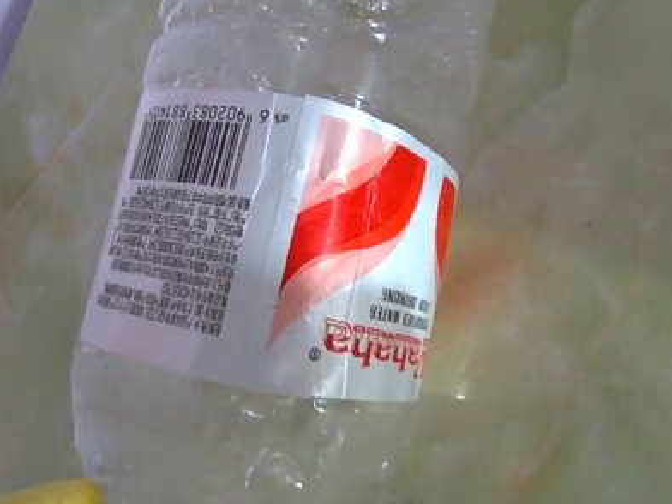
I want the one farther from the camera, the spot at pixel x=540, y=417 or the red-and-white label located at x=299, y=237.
The spot at pixel x=540, y=417

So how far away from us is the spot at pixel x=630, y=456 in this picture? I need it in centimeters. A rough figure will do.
13 centimeters

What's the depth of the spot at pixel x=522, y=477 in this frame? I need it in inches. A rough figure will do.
5 inches

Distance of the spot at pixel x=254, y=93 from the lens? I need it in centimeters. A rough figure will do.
11 centimeters

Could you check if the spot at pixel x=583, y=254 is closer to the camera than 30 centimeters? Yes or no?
Yes

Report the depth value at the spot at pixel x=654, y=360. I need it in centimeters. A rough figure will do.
13 centimeters

